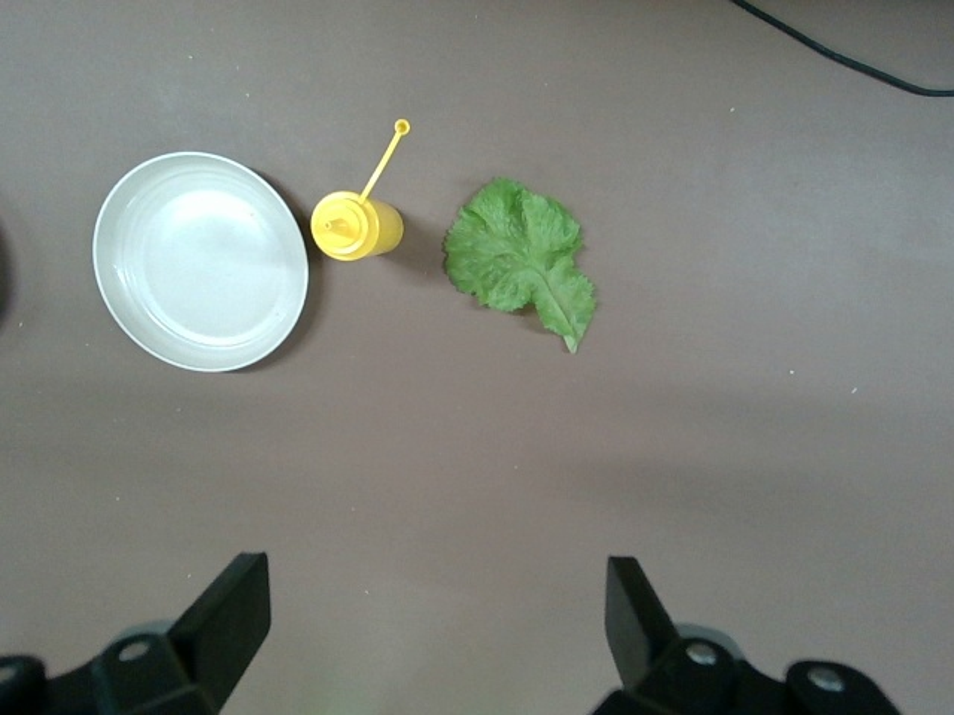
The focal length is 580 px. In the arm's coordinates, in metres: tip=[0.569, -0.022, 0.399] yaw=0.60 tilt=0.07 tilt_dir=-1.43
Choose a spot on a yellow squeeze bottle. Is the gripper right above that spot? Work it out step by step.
Yellow squeeze bottle: pixel (355, 227)
Where the gripper would land: (478, 348)
Gap right in the image ≈ -0.078 m
Gap up in the image ≈ 0.108 m
Image right, in the arm's axes = (cos(yaw), sin(yaw)) = (cos(0.60), sin(0.60)) = (0.825, 0.565)
Image up, in the arm's axes = (-sin(yaw), cos(yaw)) = (-0.565, 0.825)
Move = gap right × image right + gap up × image up = -0.078 × (0.825, 0.565) + 0.108 × (-0.565, 0.825) = (-0.125, 0.045) m
New position = tip + move = (0.569, -0.022) + (-0.125, 0.045) = (0.444, 0.023) m
Length of the move = √((-0.125)² + 0.045²) = 0.133 m
Lined up (within 0.02 m)? 0.133 ≥ 0.02, so no
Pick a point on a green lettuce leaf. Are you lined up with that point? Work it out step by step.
Green lettuce leaf: pixel (512, 245)
Where the gripper would land: (478, 348)
Gap right in the image ≈ 0.031 m
Gap up in the image ≈ 0.097 m
Image right, in the arm's axes = (cos(yaw), sin(yaw)) = (cos(0.60), sin(0.60)) = (0.825, 0.565)
Image up, in the arm's axes = (-sin(yaw), cos(yaw)) = (-0.565, 0.825)
Move = gap right × image right + gap up × image up = 0.031 × (0.825, 0.565) + 0.097 × (-0.565, 0.825) = (-0.029, 0.098) m
New position = tip + move = (0.569, -0.022) + (-0.029, 0.098) = (0.540, 0.076) m
Length of the move = √((-0.029)² + 0.098²) = 0.102 m
Lined up (within 0.02 m)? 0.102 ≥ 0.02, so no
